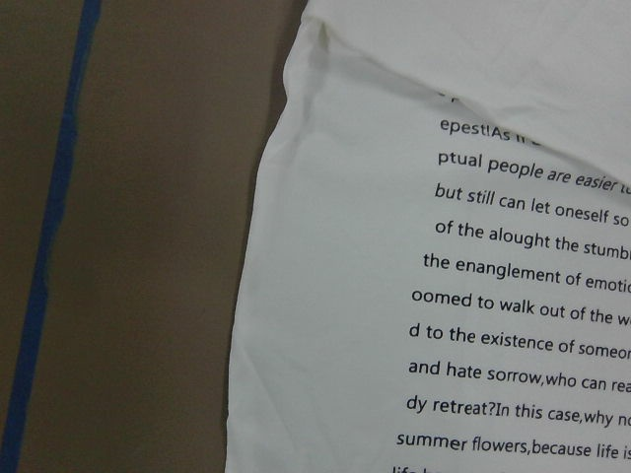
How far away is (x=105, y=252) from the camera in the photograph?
0.834 feet

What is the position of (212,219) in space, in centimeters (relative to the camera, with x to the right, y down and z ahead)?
(-6.0, -1.2, 26.4)

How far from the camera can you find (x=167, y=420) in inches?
10.16

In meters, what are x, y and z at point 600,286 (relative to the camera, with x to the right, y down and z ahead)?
(0.186, 0.031, 0.298)

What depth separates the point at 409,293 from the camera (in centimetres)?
27.9

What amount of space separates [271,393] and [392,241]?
11.5cm

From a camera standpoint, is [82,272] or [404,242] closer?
[82,272]

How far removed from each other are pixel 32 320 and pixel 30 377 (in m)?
0.031

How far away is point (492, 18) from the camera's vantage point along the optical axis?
297 mm

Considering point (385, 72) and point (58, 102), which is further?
point (385, 72)

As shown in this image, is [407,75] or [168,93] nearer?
[168,93]

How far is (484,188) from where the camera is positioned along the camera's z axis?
0.288 metres

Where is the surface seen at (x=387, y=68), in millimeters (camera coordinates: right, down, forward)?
(44, -105, 281)

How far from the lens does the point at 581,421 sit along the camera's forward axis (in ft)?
0.958

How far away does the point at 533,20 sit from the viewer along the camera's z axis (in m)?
0.302

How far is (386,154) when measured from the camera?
0.280 meters

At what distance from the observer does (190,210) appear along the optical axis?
26.2cm

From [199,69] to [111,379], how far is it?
182mm

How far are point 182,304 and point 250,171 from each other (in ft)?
0.280

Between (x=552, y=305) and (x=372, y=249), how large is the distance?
4.86 inches

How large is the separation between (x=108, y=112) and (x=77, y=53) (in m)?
0.037
